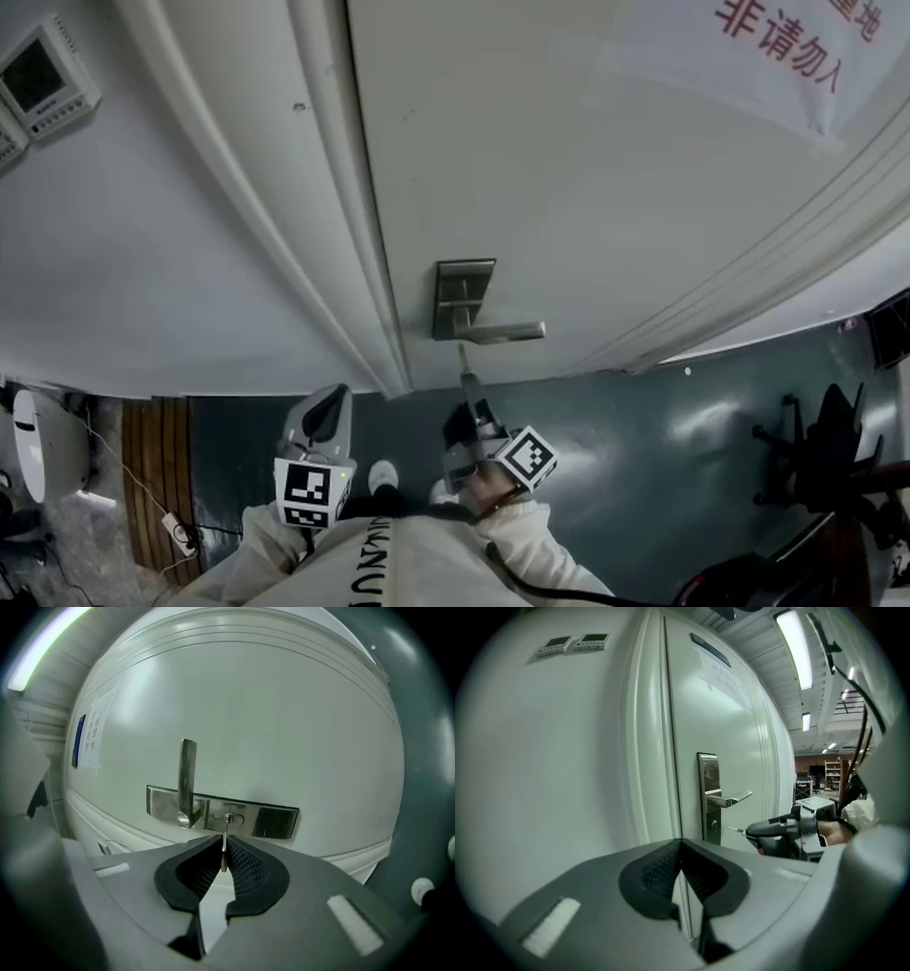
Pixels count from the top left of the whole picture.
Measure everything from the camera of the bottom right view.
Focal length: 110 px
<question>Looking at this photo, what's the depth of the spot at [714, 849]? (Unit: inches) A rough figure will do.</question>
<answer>approx. 3 inches</answer>
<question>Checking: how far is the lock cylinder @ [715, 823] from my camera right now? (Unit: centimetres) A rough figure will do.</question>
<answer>approx. 28 centimetres</answer>
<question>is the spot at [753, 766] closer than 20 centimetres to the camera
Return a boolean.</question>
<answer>false</answer>
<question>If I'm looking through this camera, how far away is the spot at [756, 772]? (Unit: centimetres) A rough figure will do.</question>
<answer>approx. 46 centimetres</answer>
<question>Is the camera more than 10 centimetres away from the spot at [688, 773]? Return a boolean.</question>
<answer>true</answer>
